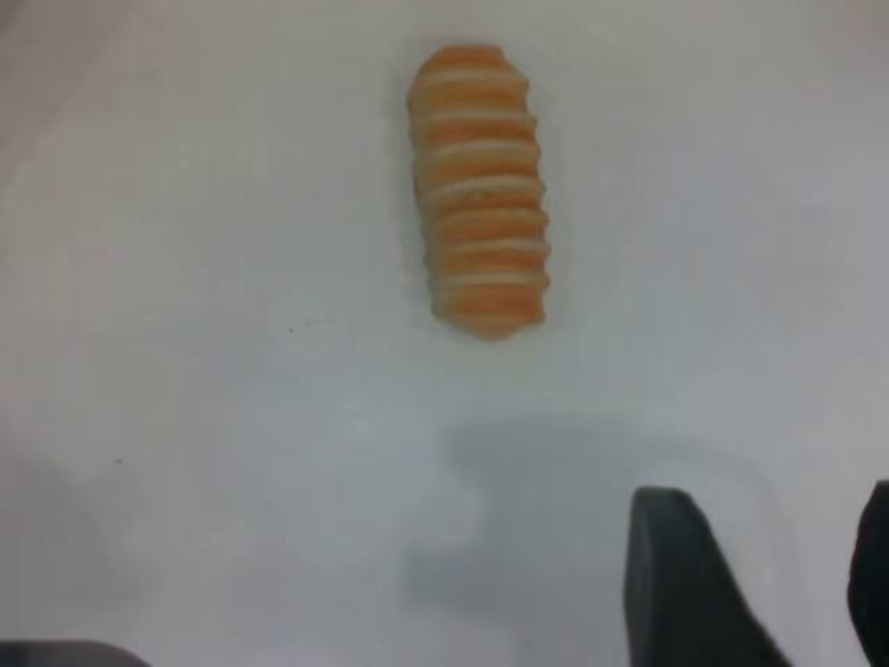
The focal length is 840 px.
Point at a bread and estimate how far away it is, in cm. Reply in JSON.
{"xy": [477, 181], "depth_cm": 39.6}
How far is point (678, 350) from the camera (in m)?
0.43
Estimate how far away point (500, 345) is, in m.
0.43
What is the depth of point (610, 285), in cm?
43.7
